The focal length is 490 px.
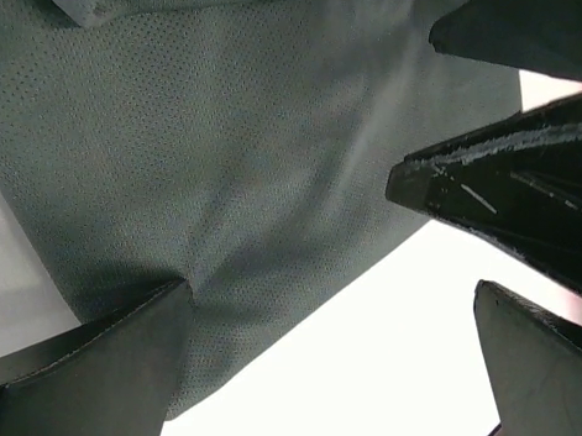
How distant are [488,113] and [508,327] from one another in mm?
155

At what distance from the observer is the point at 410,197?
13.1 cm

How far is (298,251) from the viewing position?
177 mm

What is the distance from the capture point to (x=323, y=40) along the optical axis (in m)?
0.169

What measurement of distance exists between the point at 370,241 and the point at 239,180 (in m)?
0.069

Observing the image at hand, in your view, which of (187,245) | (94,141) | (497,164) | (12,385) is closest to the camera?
(12,385)

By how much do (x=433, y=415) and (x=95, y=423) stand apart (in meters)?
0.222

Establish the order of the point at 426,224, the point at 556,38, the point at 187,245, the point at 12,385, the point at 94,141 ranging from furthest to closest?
the point at 426,224
the point at 556,38
the point at 187,245
the point at 94,141
the point at 12,385

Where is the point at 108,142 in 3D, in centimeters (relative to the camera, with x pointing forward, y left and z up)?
(13.2, 4.8, 2.0)

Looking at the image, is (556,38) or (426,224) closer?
(556,38)

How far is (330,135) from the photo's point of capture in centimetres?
17.6

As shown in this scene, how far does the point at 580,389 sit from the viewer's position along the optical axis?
0.079 meters

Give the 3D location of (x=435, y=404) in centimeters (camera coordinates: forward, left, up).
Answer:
(26.7, -8.2, -10.7)

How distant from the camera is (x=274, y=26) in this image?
0.513 ft

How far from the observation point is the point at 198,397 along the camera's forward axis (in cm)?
16.2

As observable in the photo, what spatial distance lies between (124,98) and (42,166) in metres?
0.027

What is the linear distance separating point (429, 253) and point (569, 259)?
12.0 centimetres

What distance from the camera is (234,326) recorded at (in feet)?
0.546

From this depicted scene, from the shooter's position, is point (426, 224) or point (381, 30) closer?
point (381, 30)

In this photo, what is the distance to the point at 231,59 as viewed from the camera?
0.150 metres

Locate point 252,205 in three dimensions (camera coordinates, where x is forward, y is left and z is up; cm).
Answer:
(16.2, 1.3, 0.4)

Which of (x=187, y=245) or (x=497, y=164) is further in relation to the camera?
(x=187, y=245)
